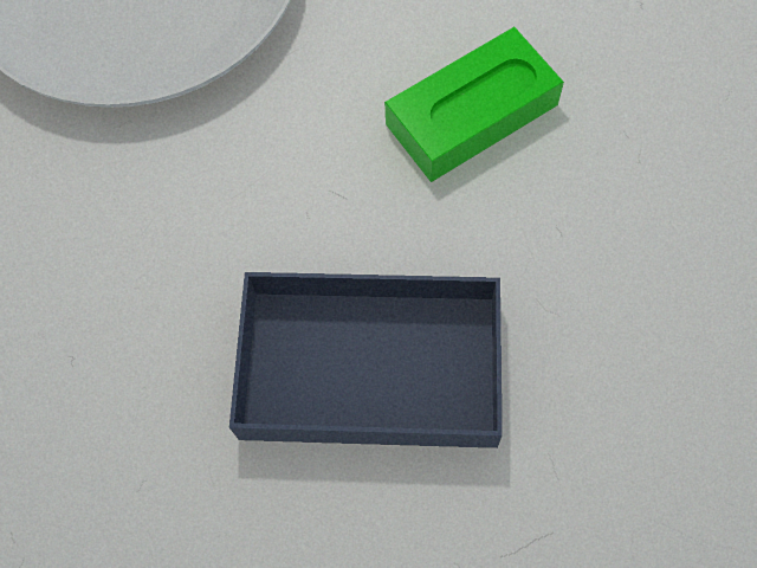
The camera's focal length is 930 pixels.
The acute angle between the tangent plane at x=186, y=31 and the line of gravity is 90°.
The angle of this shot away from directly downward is 22°.
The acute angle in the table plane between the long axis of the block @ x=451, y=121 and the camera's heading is 61°.
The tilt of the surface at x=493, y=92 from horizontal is 0°.
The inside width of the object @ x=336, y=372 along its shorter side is 2.8 in.
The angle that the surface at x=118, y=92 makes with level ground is 25°.
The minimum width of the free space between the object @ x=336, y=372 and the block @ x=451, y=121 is 2.5 in.
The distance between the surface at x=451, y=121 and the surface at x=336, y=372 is 5.5 in.
